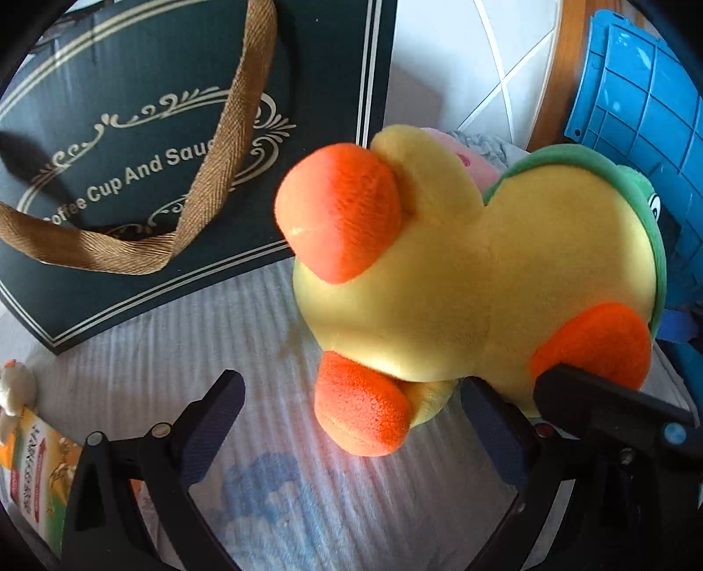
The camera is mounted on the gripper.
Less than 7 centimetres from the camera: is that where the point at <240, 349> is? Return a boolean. False
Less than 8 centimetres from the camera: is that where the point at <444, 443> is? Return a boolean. False
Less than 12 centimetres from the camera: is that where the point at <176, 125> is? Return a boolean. True
